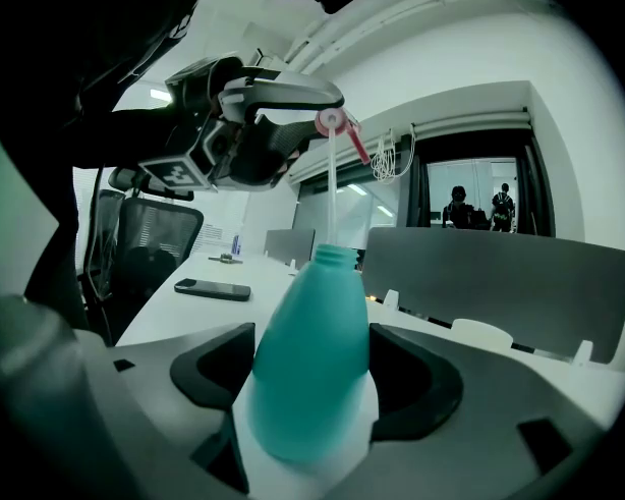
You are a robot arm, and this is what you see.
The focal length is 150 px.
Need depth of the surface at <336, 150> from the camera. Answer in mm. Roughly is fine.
1154
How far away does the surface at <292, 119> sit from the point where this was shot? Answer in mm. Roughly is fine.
1676
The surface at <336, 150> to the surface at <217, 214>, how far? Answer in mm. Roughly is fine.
1321
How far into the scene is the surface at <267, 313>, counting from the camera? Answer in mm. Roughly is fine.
279
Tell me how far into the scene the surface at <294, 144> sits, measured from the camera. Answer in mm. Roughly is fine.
138
